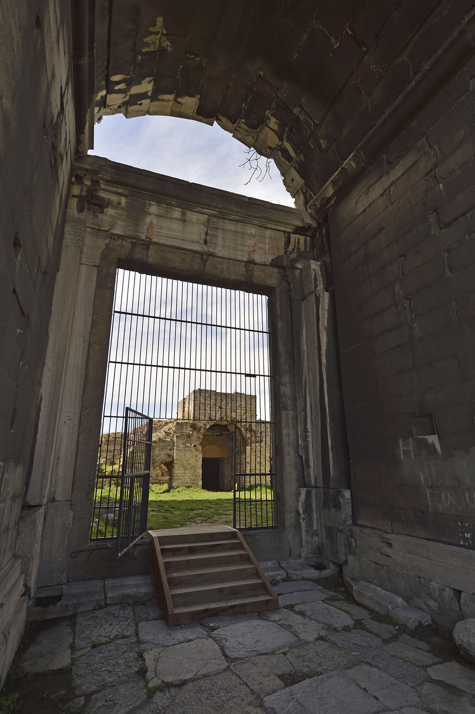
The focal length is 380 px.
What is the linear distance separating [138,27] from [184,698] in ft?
22.3

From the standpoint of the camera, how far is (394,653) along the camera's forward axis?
3002 mm

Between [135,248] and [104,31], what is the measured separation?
2.49 m

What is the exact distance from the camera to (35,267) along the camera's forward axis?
10.6ft

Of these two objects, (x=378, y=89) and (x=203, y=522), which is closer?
(x=378, y=89)

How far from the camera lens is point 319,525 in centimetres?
530

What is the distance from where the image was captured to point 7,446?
2.95m

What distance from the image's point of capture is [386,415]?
4656 millimetres

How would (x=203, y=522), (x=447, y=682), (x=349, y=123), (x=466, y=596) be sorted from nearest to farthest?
(x=447, y=682) < (x=466, y=596) < (x=349, y=123) < (x=203, y=522)

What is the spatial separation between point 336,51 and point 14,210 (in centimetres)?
482

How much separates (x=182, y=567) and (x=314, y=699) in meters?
2.24

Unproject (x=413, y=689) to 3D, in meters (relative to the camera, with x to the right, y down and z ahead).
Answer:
(1.15, 2.17, 2.52)

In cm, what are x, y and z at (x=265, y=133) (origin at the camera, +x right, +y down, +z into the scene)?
(47, -376, 646)

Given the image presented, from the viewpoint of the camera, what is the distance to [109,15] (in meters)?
4.46

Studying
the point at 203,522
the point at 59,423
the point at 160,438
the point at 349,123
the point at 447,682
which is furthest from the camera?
the point at 160,438

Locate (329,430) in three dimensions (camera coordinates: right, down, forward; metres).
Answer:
(1.30, 1.04, 5.43)

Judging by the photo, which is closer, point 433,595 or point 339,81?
point 433,595

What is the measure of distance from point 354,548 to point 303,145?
5.91m

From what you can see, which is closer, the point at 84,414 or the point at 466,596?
the point at 466,596

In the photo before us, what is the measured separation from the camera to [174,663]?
2.81m

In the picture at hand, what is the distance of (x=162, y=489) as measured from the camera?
13703mm

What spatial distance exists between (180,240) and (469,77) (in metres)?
3.89

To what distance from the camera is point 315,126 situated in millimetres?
5793
